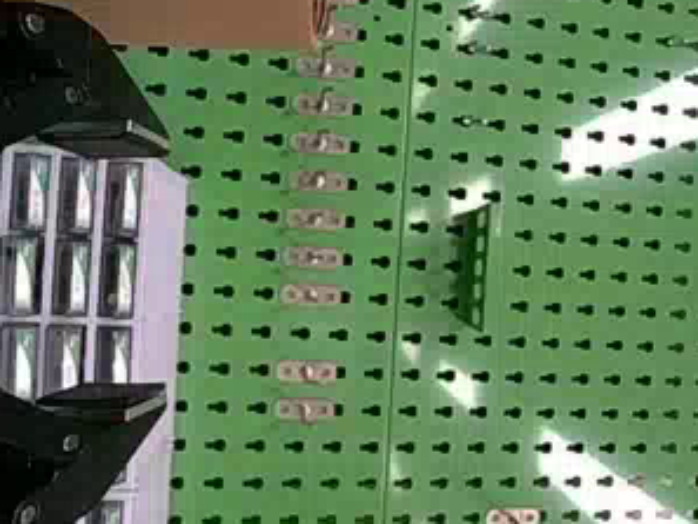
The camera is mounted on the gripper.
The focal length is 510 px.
(1) What's the distance from my viewpoint to the surface at column 266, row 522 in mm?
Solution: 730 mm
(2) What's the distance from my viewpoint to the surface at column 27, row 355 in mm?
Solution: 539 mm
(3) What's the distance from my viewpoint to the surface at column 431, row 38 in mm?
Solution: 750 mm
(4) What's the distance from my viewpoint to the surface at column 17, row 172 in mm?
Solution: 551 mm
(5) What's the distance from my viewpoint to the surface at column 459, row 461 in mm?
Solution: 748 mm
(6) What's the distance from my viewpoint to the surface at column 388, row 203 in mm?
Solution: 741 mm
(7) The surface at column 588, row 207 — depth in mm?
Solution: 766 mm
(8) Based on this photo, what's the distance between the surface at column 588, row 207 and the surface at column 27, row 355 in mm?
Solution: 761 mm
